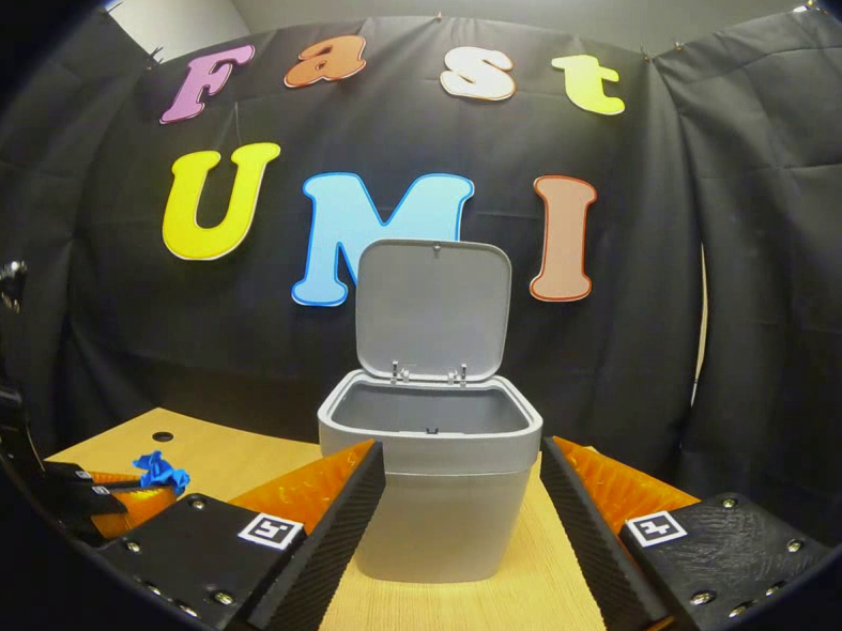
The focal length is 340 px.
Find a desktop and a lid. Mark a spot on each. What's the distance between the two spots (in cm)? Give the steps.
Desktop: pixel (224, 456), depth ≈ 50.5 cm
Lid: pixel (433, 305), depth ≈ 42.7 cm
Offset across the image ≈ 58.3 cm
Depth offset = 50.5 - 42.7 = 7.8 cm
Total distance = sqrt(offset across the image^2 + depth offset^2) = sqrt(58.3^2 + 7.8^2) = 58.8 cm
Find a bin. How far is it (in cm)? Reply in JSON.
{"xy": [433, 482], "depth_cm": 25.8}
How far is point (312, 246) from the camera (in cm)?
60.8
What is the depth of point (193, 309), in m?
0.58
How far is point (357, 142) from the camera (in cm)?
61.7
